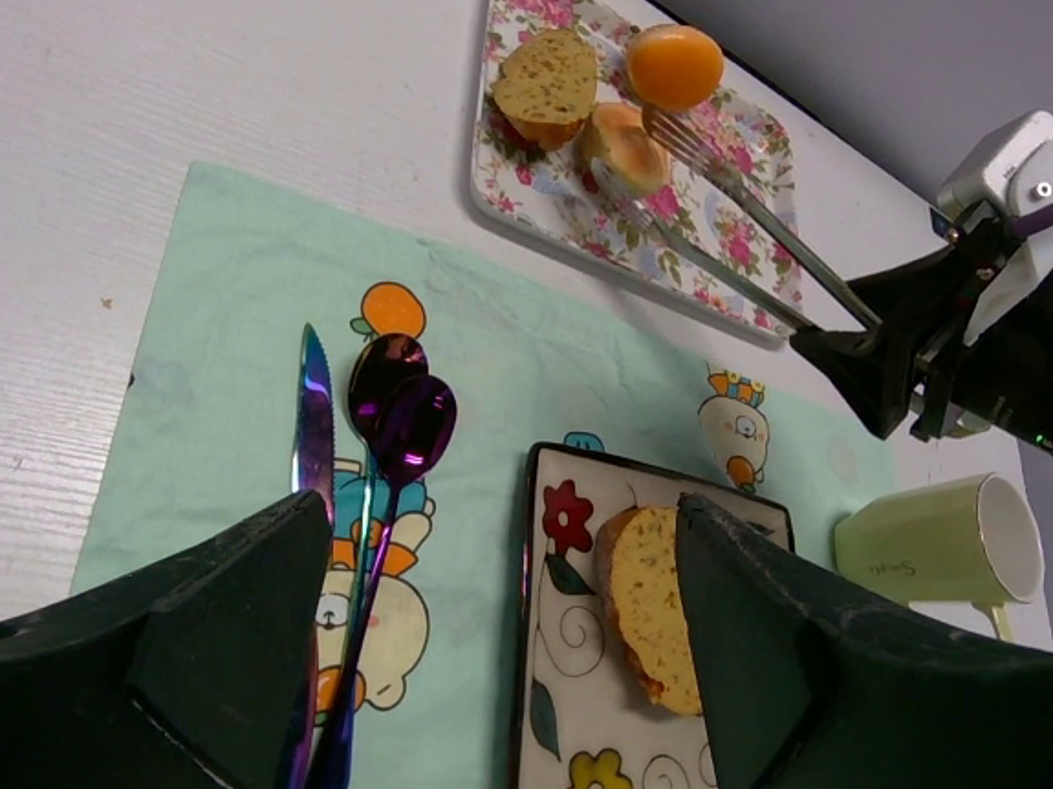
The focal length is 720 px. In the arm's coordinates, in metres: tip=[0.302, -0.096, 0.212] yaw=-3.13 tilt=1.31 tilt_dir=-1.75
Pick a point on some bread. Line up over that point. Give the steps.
Bread: pixel (660, 605)
Spot straight below the gripper: (245, 602)
Error right in the picture ≈ 0.202 m
Error up in the picture ≈ 0.011 m
Picture right, in the arm's axes = (cos(yaw), sin(yaw)) = (cos(-3.13), sin(-3.13)) = (-1.000, -0.012)
Picture up, in the arm's axes = (-sin(yaw), cos(yaw)) = (0.012, -1.000)
Move = error right × picture right + error up × picture up = 0.202 × (-1.000, -0.012) + 0.011 × (0.012, -1.000) = (-0.202, -0.013) m
Target = tip + move = (0.302, -0.096) + (-0.202, -0.013) = (0.100, -0.109) m
Length of the move = √((-0.202)² + (-0.013)²) = 0.202 m
Already lined up (within 0.02 m)? 0.202 ≥ 0.02, so no
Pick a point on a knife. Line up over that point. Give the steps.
Knife: pixel (312, 421)
Spot straight below the gripper: (245, 602)
Error right in the picture ≈ 0.018 m
Error up in the picture ≈ 0.084 m
Picture right, in the arm's axes = (cos(yaw), sin(yaw)) = (cos(-3.13), sin(-3.13)) = (-1.000, -0.012)
Picture up, in the arm's axes = (-sin(yaw), cos(yaw)) = (0.012, -1.000)
Move = error right × picture right + error up × picture up = 0.018 × (-1.000, -0.012) + 0.084 × (0.012, -1.000) = (-0.017, -0.084) m
Target = tip + move = (0.302, -0.096) + (-0.017, -0.084) = (0.285, -0.180) m
Length of the move = √((-0.017)² + (-0.084)²) = 0.086 m
Already lined up (within 0.02 m)? 0.086 ≥ 0.02, so no
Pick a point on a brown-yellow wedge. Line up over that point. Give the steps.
Brown-yellow wedge: pixel (546, 81)
Spot straight below the gripper: (245, 602)
Error right in the picture ≈ 0.123 m
Error up in the picture ≈ 0.321 m
Picture right, in the arm's axes = (cos(yaw), sin(yaw)) = (cos(-3.13), sin(-3.13)) = (-1.000, -0.012)
Picture up, in the arm's axes = (-sin(yaw), cos(yaw)) = (0.012, -1.000)
Move = error right × picture right + error up × picture up = 0.123 × (-1.000, -0.012) + 0.321 × (0.012, -1.000) = (-0.119, -0.322) m
Target = tip + move = (0.302, -0.096) + (-0.119, -0.322) = (0.183, -0.418) m
Length of the move = √((-0.119)² + (-0.322)²) = 0.343 m
Already lined up (within 0.02 m)? 0.343 ≥ 0.02, so no
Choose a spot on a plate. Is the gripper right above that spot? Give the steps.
Plate: pixel (557, 751)
Spot straight below the gripper: (245, 602)
Error right in the picture ≈ 0.154 m
Error up in the picture ≈ -0.061 m
Picture right, in the arm's axes = (cos(yaw), sin(yaw)) = (cos(-3.13), sin(-3.13)) = (-1.000, -0.012)
Picture up, in the arm's axes = (-sin(yaw), cos(yaw)) = (0.012, -1.000)
Move = error right × picture right + error up × picture up = 0.154 × (-1.000, -0.012) + (-0.061) × (0.012, -1.000) = (-0.155, 0.059) m
Target = tip + move = (0.302, -0.096) + (-0.155, 0.059) = (0.147, -0.037) m
Length of the move = √((-0.155)² + 0.059²) = 0.166 m
Lined up (within 0.02 m)? 0.166 ≥ 0.02, so no
